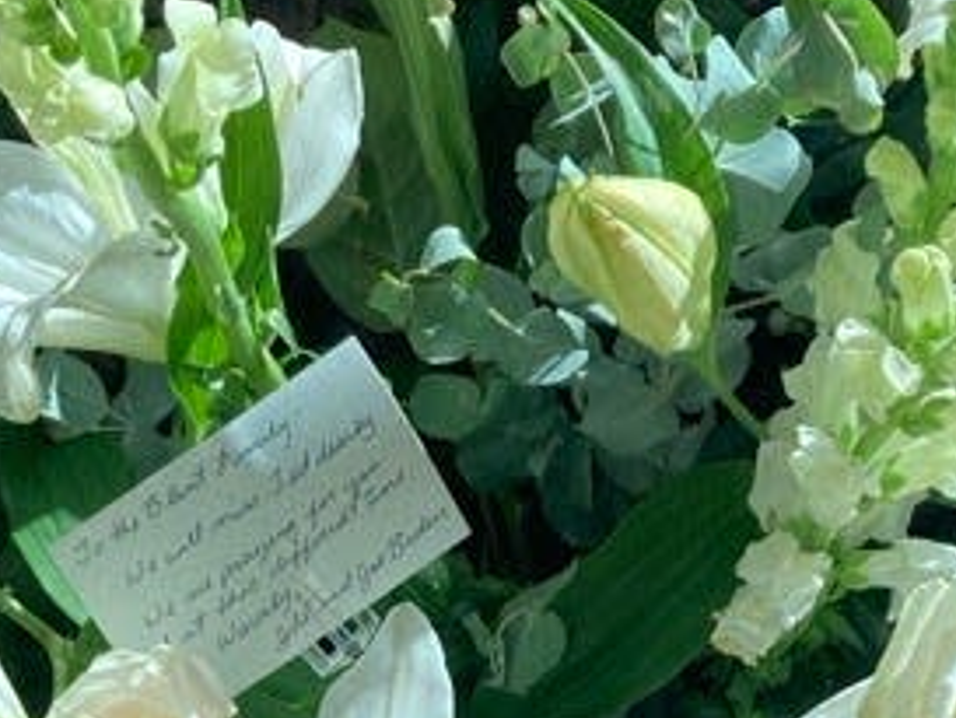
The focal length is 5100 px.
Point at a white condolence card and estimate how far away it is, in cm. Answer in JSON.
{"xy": [271, 527], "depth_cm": 110.8}
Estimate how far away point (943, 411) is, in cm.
104.3
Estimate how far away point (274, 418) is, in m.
1.102
